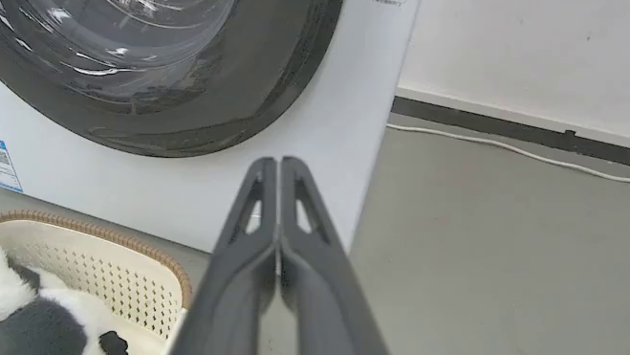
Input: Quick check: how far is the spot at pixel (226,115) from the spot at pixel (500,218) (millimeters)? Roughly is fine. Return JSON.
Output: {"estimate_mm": 617}
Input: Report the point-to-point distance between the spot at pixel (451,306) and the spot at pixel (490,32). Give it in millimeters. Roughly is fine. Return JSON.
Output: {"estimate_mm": 537}
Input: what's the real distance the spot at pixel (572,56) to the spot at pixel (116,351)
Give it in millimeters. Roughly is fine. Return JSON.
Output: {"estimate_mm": 932}
